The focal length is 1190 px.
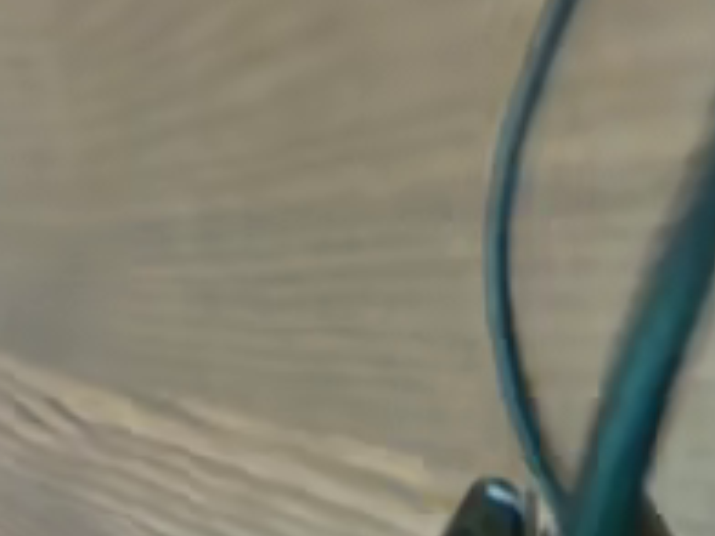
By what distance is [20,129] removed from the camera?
0.373m

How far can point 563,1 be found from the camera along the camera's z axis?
23.7 centimetres

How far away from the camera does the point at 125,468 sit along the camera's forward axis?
0.344 meters

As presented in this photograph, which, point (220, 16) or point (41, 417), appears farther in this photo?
point (41, 417)

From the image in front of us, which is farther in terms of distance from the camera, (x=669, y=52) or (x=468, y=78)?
(x=468, y=78)

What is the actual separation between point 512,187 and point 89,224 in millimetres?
147

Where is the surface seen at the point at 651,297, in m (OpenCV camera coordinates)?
(0.059, 0.006, 0.233)

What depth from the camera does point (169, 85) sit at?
0.324 metres

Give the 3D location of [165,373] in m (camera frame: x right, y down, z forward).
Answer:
(-0.048, 0.026, 0.330)

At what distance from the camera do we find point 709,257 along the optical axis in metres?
0.223

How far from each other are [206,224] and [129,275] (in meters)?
0.034

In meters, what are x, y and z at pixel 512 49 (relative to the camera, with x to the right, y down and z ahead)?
(0.033, -0.046, 0.247)

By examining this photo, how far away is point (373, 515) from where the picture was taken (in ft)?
0.924

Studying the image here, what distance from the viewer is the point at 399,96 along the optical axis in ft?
0.885

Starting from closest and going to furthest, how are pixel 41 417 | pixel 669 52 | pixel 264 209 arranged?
pixel 669 52 < pixel 264 209 < pixel 41 417

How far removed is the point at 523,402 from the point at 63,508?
6.53 inches

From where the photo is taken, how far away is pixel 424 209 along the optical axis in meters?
0.266

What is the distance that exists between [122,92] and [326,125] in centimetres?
7.9

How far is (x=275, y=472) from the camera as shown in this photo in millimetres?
303

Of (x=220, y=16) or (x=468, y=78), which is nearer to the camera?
(x=468, y=78)

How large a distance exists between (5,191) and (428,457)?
6.91 inches

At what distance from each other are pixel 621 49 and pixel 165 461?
0.171 metres

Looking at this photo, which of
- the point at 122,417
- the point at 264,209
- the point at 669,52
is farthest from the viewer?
the point at 122,417
